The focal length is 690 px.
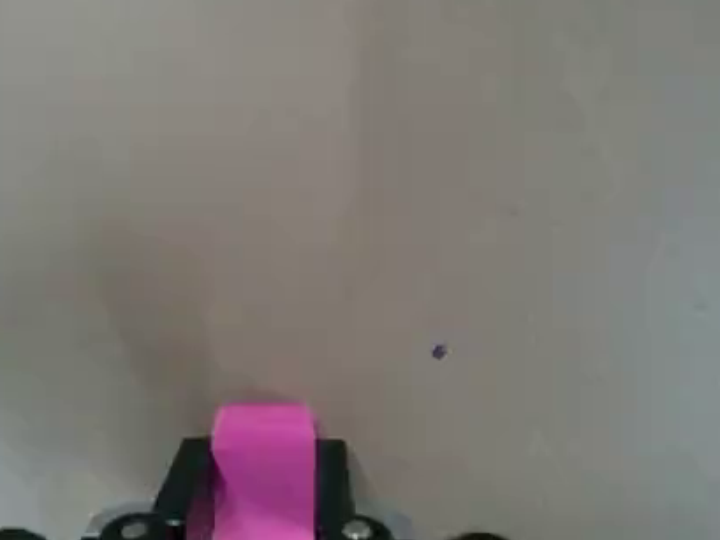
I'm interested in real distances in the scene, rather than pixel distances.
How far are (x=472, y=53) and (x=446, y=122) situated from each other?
0.052ft

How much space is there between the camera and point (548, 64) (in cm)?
15.4

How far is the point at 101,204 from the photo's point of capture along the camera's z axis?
14.9cm

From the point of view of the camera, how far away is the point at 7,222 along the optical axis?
148mm

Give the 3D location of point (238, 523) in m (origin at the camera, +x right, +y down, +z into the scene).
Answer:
(-0.027, 0.056, 0.150)

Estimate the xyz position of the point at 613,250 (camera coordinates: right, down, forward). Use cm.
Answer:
(5.9, -0.5, 16.5)

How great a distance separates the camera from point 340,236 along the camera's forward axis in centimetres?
15.7

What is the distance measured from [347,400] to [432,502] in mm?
35

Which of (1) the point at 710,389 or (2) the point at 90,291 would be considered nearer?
(2) the point at 90,291

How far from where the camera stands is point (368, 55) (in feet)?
0.490

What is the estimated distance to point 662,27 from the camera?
15.5 cm

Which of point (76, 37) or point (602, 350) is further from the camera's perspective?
point (602, 350)

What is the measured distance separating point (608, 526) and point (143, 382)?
12.3cm

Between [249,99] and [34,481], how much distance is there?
4.17 inches

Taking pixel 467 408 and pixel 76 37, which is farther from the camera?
pixel 467 408

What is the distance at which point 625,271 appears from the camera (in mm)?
167

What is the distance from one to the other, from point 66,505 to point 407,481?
85 millimetres

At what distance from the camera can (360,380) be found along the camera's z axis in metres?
0.165

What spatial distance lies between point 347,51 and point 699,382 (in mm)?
117

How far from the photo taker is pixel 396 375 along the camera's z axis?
0.166m

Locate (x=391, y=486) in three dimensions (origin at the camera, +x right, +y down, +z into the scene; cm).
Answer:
(0.7, 5.4, 17.2)
